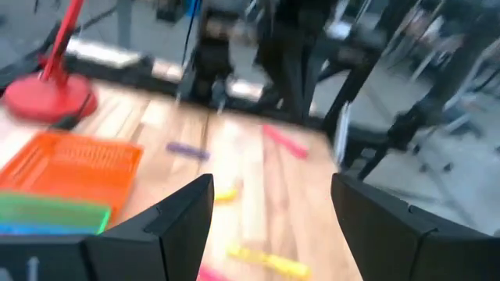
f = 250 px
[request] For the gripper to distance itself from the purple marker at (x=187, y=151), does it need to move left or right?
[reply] Right
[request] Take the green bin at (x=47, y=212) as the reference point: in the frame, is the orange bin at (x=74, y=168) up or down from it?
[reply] Up
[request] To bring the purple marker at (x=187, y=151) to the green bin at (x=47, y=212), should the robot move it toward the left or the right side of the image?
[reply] Left
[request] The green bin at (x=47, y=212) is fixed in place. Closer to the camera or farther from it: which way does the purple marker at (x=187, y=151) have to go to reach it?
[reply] Closer
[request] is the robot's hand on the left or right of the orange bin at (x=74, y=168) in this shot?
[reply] Right
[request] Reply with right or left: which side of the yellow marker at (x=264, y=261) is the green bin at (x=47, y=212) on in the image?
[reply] Left
